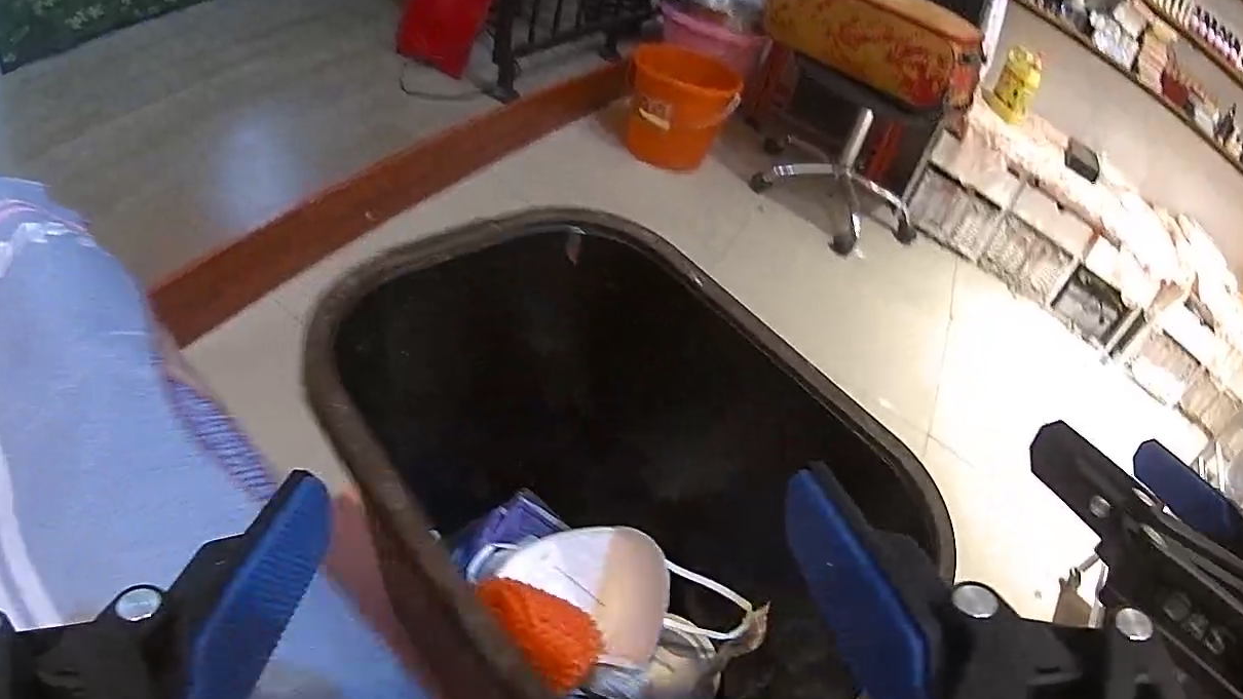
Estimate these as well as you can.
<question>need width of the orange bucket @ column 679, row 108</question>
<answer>25.5 centimetres</answer>
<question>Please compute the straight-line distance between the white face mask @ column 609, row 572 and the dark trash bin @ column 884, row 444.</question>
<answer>Around 20.5 centimetres, point to point.</answer>
